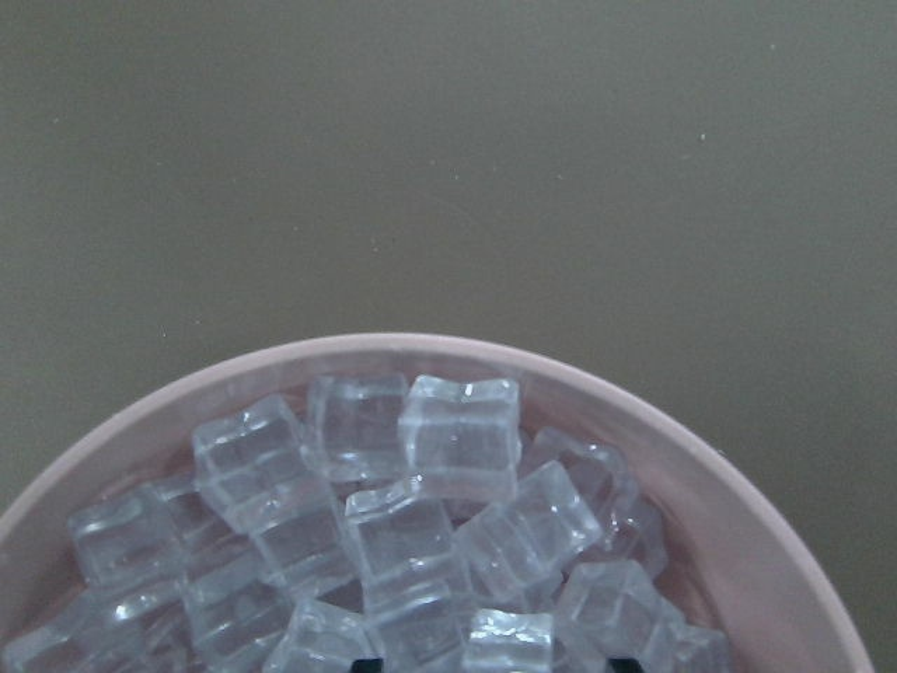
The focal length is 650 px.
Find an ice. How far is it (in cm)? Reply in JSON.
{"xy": [456, 426], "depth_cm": 14.1}
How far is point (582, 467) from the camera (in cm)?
15.6
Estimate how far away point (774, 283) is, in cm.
22.4
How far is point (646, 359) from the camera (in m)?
0.225
